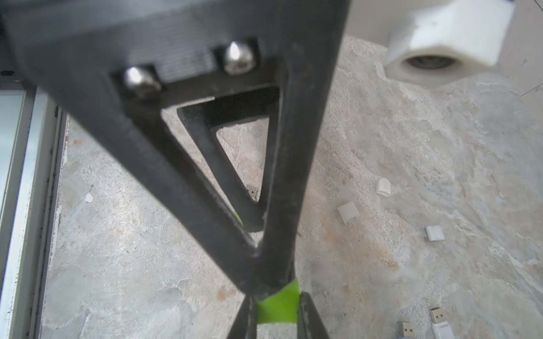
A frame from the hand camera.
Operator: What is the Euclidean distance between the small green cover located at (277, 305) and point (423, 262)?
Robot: 24.2 cm
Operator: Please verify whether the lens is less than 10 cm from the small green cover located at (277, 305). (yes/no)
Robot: Yes
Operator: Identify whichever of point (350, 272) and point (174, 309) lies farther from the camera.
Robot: Point (350, 272)
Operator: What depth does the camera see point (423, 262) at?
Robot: 24.3 cm
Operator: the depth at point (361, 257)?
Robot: 23.3 cm
